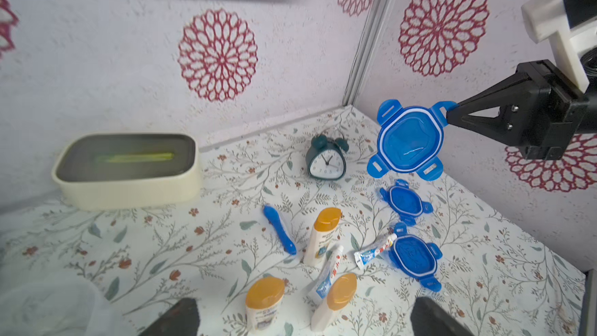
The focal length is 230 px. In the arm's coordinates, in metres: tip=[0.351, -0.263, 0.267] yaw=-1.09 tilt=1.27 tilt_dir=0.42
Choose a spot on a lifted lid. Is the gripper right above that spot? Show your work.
Lifted lid: at (408, 136)
Going straight down, the gripper lands: below the image
Error right in the image ≈ 0.136 m
Error up in the image ≈ 0.215 m
Image right, in the arm's axes = (cos(yaw), sin(yaw)) = (cos(-1.09), sin(-1.09)) = (0.462, -0.887)
Image up, in the arm's axes = (-sin(yaw), cos(yaw)) = (0.887, 0.462)
Move = error right × image right + error up × image up = 0.136 × (0.462, -0.887) + 0.215 × (0.887, 0.462) = (0.254, -0.021) m
Target = tip + move = (0.351, -0.263) + (0.254, -0.021) = (0.605, -0.284) m
Distance to move = √(0.254² + (-0.021)²) = 0.255 m
Lined up (within 0.02 m)? 0.255 ≥ 0.02, so no
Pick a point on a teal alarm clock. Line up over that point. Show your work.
Teal alarm clock: at (325, 158)
Going straight down, the gripper lands: below the image
Error right in the image ≈ 0.067 m
Error up in the image ≈ 0.345 m
Image right, in the arm's axes = (cos(yaw), sin(yaw)) = (cos(-1.09), sin(-1.09)) = (0.462, -0.887)
Image up, in the arm's axes = (-sin(yaw), cos(yaw)) = (0.887, 0.462)
Move = error right × image right + error up × image up = 0.067 × (0.462, -0.887) + 0.345 × (0.887, 0.462) = (0.337, 0.100) m
Target = tip + move = (0.351, -0.263) + (0.337, 0.100) = (0.688, -0.163) m
Distance to move = √(0.337² + 0.100²) = 0.352 m
Lined up already (within 0.02 m)? 0.352 ≥ 0.02, so no
